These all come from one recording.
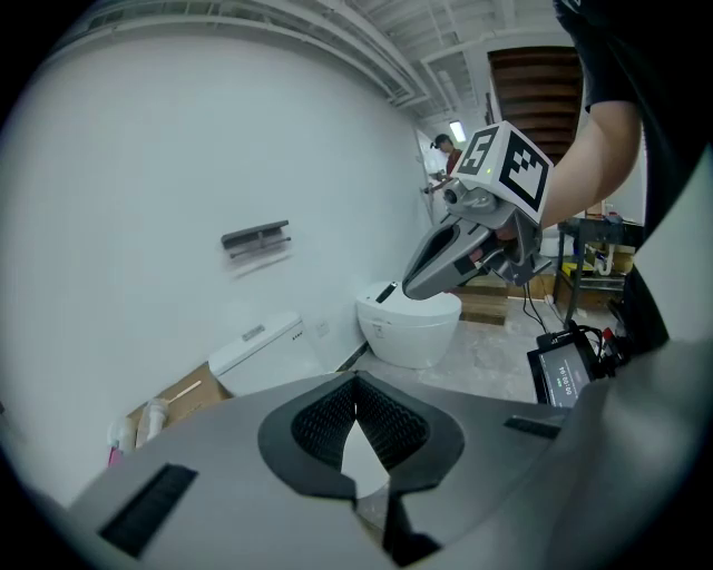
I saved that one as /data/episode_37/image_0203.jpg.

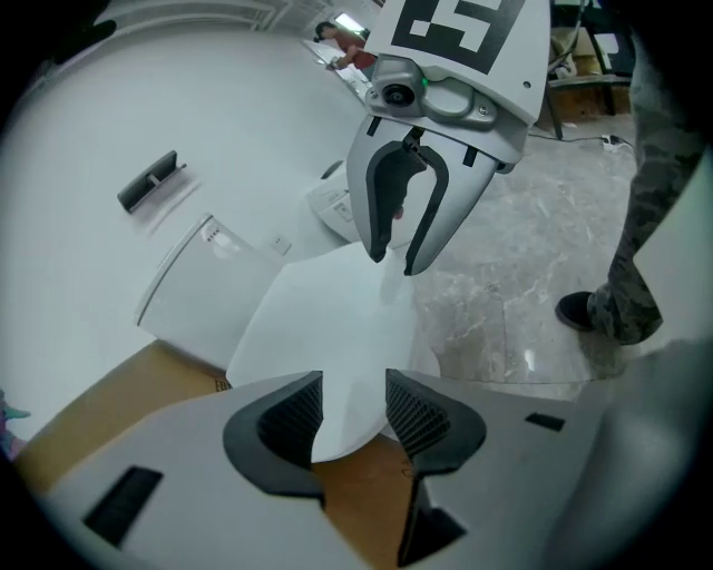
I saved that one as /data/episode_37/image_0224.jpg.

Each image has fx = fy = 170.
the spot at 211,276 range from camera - 367mm
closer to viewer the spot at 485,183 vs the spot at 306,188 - the spot at 485,183
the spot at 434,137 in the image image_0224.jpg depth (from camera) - 77mm
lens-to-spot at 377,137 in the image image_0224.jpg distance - 94mm
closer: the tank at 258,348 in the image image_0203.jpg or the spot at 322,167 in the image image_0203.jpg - the tank at 258,348 in the image image_0203.jpg
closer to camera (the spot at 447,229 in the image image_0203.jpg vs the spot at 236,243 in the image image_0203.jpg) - the spot at 447,229 in the image image_0203.jpg
